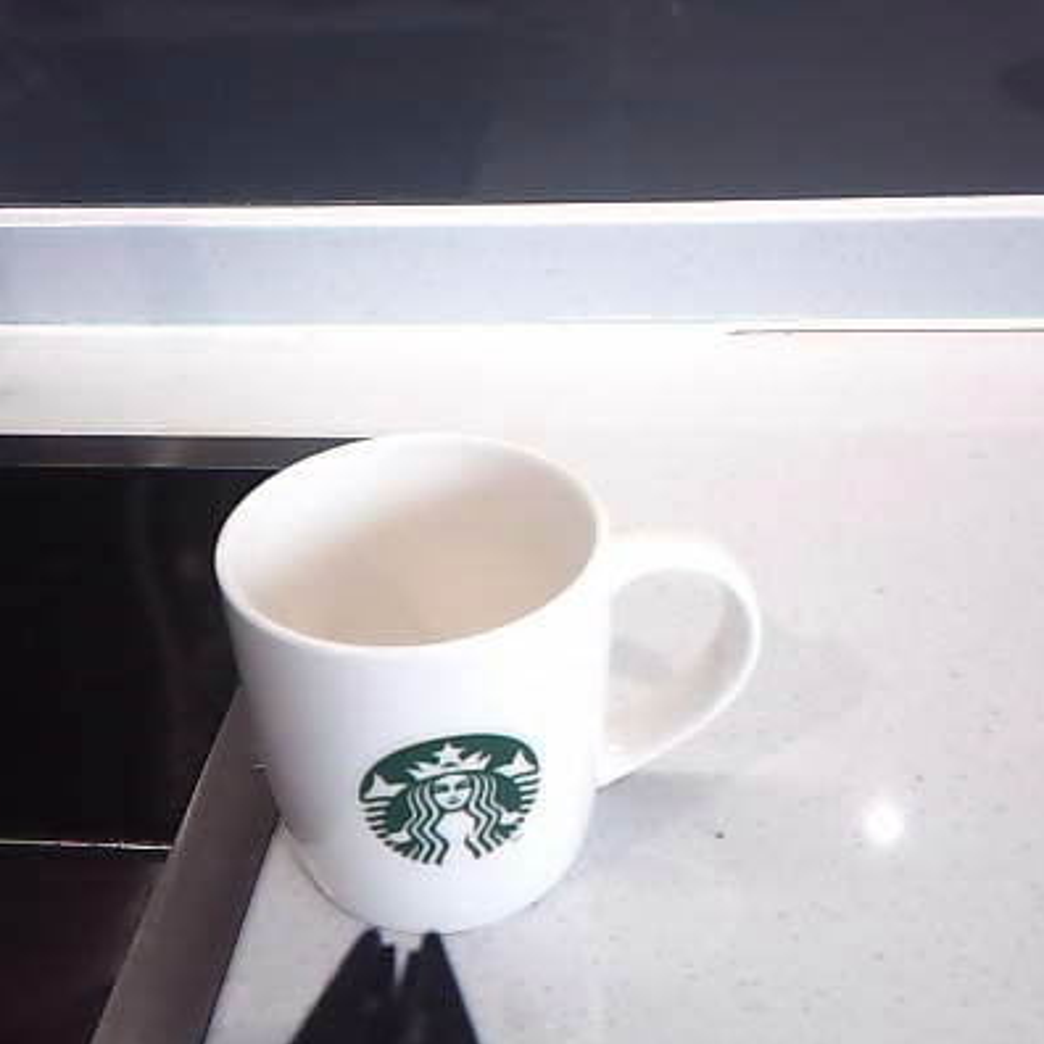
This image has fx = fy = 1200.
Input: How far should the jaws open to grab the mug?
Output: 0.104 meters
